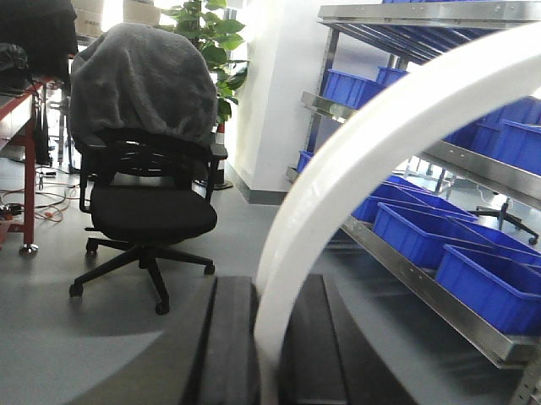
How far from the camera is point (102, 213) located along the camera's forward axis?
1.606 metres

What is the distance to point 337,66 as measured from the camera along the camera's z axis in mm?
2738

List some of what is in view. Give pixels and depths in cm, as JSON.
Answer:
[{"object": "white curved PVC pipe", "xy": [372, 143], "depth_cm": 7.5}]

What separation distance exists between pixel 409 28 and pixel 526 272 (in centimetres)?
123.1

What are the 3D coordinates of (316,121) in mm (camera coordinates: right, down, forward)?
(387, -424, 2783)

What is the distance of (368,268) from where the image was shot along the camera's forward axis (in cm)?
240.4

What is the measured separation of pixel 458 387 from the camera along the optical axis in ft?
5.389

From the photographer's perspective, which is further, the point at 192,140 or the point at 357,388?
the point at 192,140

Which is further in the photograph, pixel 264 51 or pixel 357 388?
pixel 264 51

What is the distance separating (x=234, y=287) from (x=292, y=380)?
1.07 inches

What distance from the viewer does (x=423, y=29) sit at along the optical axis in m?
2.013

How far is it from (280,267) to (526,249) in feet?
7.446

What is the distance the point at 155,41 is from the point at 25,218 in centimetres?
98.8

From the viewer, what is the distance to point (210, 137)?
78.61 inches

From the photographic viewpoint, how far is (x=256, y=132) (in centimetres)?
283.8

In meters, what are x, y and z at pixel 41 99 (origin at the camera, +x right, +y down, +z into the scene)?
(-0.931, -0.369, 1.821)

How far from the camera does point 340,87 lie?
2.294m

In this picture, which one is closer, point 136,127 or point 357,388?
point 357,388
